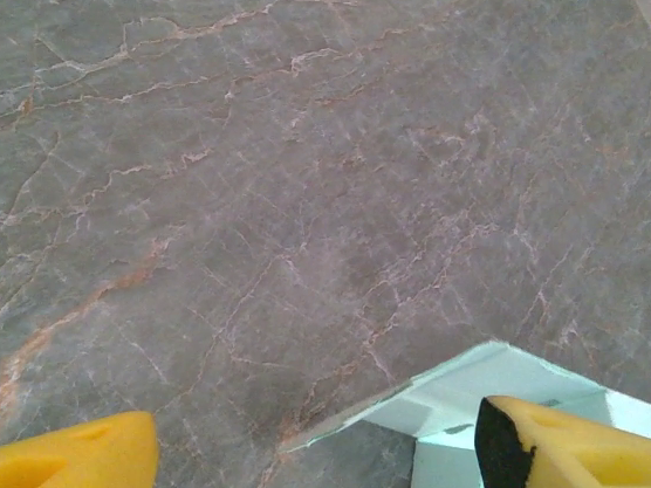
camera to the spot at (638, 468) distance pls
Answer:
7.0 cm.
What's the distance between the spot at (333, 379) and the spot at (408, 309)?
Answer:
6.1 cm.
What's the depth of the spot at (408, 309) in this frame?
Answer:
25.5 cm.
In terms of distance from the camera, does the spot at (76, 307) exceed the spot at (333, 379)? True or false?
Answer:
False.
